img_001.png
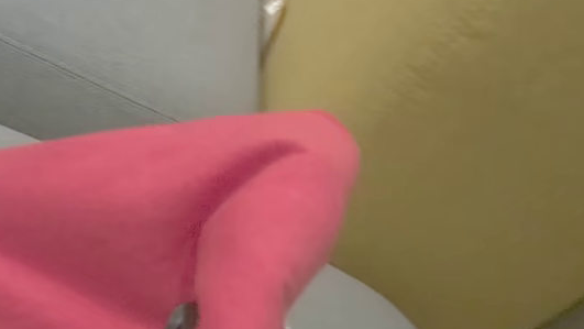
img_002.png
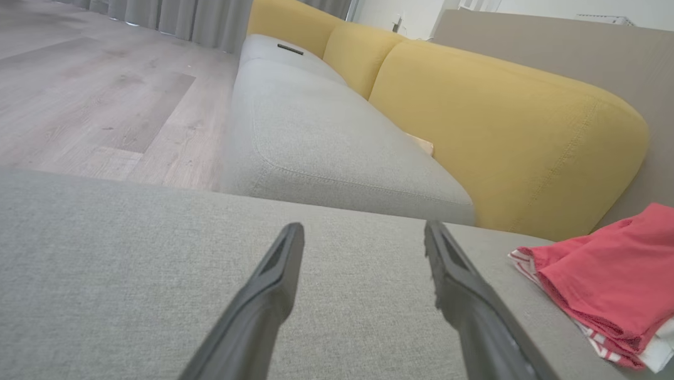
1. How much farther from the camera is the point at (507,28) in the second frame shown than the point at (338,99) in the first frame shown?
29.1 inches
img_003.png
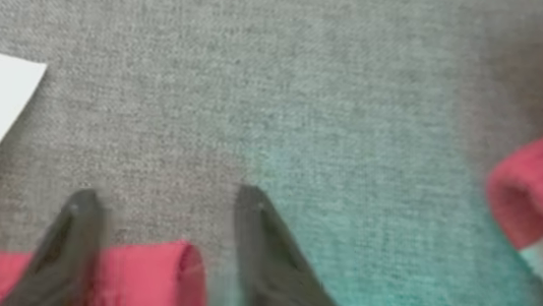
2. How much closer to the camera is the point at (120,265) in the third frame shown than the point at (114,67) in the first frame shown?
15.6 inches
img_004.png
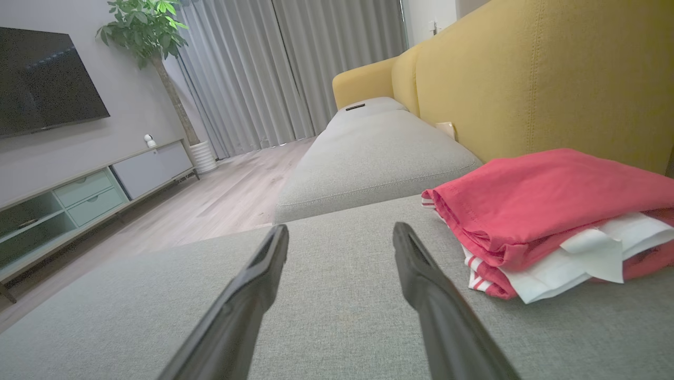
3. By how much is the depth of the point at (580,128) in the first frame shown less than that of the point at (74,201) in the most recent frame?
52.0 inches
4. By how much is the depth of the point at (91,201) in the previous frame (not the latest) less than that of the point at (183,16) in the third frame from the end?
117.0 inches
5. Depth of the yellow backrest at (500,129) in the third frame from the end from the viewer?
30.3 inches
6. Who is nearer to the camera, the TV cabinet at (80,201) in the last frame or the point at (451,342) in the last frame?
The point at (451,342) in the last frame
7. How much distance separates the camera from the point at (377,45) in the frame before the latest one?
4.6 inches
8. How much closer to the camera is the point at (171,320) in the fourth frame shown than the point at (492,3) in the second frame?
54.3 inches
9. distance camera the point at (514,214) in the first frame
18.3 inches
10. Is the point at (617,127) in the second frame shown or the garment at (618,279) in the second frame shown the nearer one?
The garment at (618,279) in the second frame shown
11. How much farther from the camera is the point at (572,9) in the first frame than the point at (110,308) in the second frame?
8.0 inches
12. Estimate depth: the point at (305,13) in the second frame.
98.5 inches
